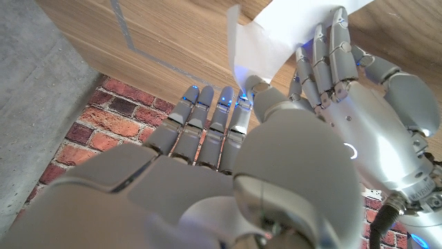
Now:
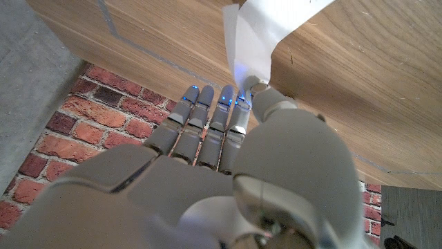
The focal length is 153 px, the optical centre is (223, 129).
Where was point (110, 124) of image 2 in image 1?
[125, 133]
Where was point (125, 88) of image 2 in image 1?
[139, 98]
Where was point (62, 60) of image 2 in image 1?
[81, 74]
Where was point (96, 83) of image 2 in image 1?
[111, 94]
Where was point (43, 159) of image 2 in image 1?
[62, 169]
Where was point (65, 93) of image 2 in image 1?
[83, 105]
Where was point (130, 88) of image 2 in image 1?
[143, 98]
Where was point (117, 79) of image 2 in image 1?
[132, 90]
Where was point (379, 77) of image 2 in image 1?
hidden
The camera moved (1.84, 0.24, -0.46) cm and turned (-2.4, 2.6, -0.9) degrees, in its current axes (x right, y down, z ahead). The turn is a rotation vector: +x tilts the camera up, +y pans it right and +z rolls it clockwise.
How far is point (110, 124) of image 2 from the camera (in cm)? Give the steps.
Same point in image 1: (125, 133)
Lens distortion: small
With the camera's turn undone = (125, 133) rotated by (2.4, -2.6, 0.9) degrees = (115, 125)
Parallax in x = 115 − 110 = 5 px, too small to triangulate
Estimated depth ≈ 56.2 cm
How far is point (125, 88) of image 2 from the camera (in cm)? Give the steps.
Same point in image 1: (139, 98)
Lens distortion: small
With the camera's turn undone = (139, 98) rotated by (2.4, -2.6, 0.9) degrees = (129, 89)
Parallax in x = 129 − 125 = 4 px, too small to triangulate
Estimated depth ≈ 59.8 cm
